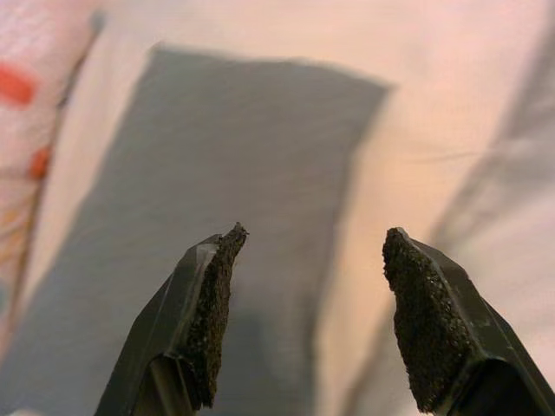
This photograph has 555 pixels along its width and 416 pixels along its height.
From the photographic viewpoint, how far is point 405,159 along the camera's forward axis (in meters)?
0.378

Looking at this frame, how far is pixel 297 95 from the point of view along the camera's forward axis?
1.091 ft

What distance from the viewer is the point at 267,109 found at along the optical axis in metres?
0.315

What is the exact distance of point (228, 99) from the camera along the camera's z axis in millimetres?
321

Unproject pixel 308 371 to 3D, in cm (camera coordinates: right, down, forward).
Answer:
(2.1, 11.8, 24.8)

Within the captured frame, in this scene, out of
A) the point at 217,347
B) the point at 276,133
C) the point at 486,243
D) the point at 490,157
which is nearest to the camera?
the point at 217,347

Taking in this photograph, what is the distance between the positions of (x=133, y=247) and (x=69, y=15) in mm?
529

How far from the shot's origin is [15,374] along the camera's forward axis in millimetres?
263

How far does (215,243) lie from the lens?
96mm

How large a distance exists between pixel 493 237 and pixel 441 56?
29.1 centimetres

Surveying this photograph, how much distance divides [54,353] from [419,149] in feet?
1.231

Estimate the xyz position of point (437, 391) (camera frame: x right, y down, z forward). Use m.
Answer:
(0.034, 0.040, 0.075)

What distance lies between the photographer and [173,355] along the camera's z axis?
0.214 feet

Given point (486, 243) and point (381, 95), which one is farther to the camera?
point (381, 95)

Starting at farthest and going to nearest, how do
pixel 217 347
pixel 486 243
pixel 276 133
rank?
pixel 276 133
pixel 486 243
pixel 217 347

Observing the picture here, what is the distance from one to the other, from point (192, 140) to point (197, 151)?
0.013 meters

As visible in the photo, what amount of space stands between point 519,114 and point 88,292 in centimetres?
43.4

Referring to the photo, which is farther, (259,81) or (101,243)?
(259,81)

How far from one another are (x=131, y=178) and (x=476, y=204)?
11.28 inches

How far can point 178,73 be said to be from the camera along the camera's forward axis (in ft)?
1.184

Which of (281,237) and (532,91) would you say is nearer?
(281,237)

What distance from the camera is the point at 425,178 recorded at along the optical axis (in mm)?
361

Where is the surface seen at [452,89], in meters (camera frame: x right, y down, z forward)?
(0.200, -0.132, 0.407)
